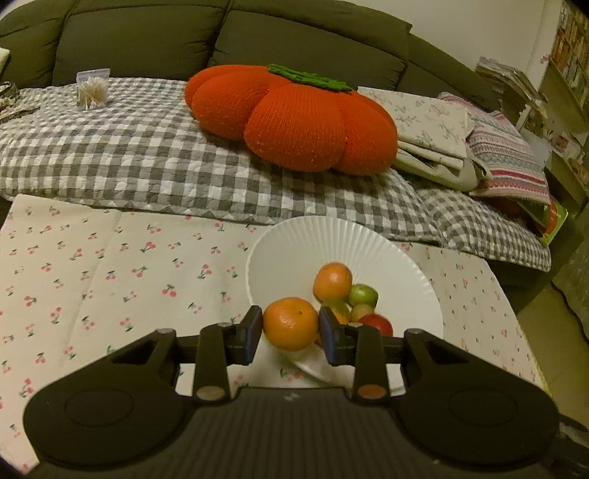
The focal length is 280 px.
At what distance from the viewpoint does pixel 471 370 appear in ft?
0.198

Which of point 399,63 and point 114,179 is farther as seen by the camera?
point 399,63

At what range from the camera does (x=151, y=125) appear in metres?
0.329

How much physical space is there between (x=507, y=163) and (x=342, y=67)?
53.0 centimetres

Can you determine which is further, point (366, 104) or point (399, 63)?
point (399, 63)

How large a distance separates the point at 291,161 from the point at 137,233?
203 millimetres

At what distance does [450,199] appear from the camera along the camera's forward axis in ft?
1.666

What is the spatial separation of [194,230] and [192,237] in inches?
0.40

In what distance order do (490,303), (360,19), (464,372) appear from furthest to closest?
(360,19), (490,303), (464,372)

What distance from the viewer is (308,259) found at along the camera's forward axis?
296mm

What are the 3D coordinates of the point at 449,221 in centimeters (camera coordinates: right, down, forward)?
(30.8, -5.2, 46.6)

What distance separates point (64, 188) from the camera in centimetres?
25.7

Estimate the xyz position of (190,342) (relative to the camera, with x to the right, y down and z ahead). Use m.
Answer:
(-0.040, 0.038, 0.100)

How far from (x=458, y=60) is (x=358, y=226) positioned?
1.171m

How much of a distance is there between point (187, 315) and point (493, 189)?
0.666 meters

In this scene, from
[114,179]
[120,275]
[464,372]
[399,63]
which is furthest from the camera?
[399,63]

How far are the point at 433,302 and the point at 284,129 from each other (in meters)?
0.260

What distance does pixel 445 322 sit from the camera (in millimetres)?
308

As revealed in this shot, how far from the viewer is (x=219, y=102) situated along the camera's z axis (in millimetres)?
300

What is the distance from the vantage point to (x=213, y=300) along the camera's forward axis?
24.4cm

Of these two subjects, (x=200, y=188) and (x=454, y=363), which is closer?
(x=454, y=363)

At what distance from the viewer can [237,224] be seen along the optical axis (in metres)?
0.328

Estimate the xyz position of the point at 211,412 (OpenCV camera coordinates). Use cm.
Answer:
(-1.8, 3.7, 5.2)
